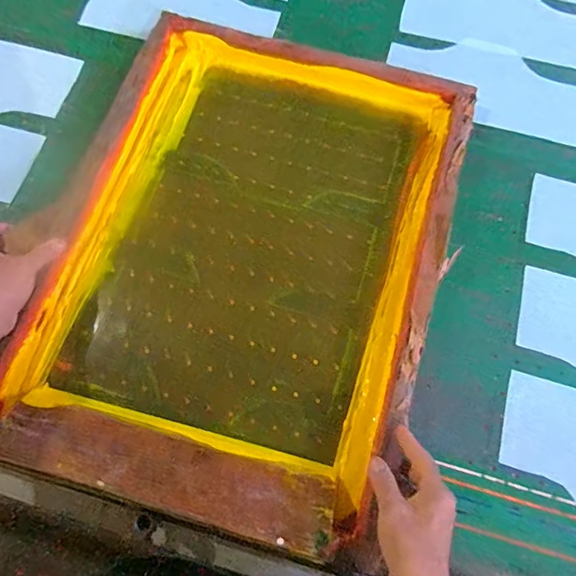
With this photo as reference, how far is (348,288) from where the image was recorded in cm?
64.1

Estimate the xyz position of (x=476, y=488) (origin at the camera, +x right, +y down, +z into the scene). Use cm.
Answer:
(22.8, 24.4, 55.3)

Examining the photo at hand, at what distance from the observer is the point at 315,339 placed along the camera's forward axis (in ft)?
2.016

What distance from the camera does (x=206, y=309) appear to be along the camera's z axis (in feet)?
2.045

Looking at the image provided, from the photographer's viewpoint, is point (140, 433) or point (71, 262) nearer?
point (140, 433)

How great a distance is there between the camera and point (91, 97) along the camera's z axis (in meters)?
0.789

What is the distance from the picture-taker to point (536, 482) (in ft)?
1.849

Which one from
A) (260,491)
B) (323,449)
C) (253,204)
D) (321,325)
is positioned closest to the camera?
(260,491)

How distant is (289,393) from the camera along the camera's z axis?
1.935 feet

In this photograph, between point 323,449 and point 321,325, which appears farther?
point 321,325

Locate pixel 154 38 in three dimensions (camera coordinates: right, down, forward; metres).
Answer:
(-0.213, -0.394, 0.730)

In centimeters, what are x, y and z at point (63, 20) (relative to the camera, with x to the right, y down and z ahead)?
(-52.1, -61.9, 106.5)

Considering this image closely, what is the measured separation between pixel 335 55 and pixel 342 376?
51.5 centimetres

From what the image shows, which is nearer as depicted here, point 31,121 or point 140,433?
point 140,433

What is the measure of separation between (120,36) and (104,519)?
2.564 ft

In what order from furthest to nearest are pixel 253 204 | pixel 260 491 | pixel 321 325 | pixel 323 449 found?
pixel 253 204 > pixel 321 325 > pixel 323 449 > pixel 260 491

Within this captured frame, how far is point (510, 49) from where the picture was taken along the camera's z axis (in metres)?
0.817

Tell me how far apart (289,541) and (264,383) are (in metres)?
0.190

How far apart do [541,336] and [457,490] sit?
9.51 inches

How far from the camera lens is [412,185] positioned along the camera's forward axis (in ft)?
2.293

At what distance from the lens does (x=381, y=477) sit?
464 millimetres

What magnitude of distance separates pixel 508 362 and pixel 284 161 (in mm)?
435

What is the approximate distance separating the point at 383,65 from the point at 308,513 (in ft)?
2.203
